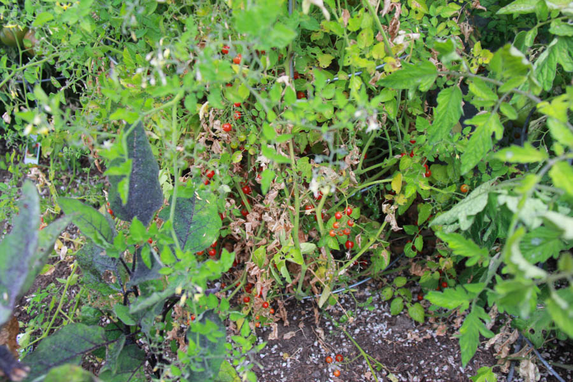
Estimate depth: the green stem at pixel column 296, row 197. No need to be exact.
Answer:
approximately 103 cm
